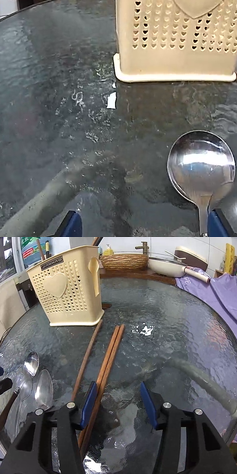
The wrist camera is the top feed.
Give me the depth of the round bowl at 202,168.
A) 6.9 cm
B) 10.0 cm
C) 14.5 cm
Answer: C
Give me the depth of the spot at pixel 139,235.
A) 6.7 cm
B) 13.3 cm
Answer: B
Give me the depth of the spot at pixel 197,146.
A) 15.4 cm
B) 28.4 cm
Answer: A
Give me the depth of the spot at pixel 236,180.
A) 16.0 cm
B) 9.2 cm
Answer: A
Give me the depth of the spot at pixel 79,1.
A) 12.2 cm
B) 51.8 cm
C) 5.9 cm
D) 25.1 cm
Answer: B
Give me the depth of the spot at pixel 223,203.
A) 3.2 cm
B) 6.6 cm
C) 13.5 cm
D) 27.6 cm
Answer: C
